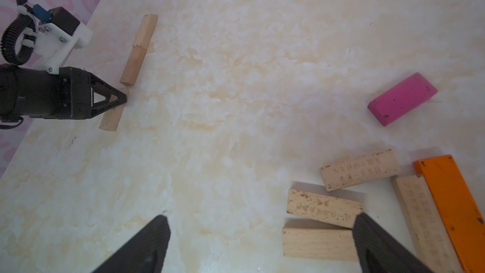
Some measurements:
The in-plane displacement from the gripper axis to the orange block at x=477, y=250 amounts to 182 mm to the right and 75 mm down.
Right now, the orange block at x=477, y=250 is 199 mm from the gripper tips.
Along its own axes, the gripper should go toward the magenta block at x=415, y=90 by 170 mm to the right and 20 mm up.
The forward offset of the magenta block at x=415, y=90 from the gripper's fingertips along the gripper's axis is 136 mm.
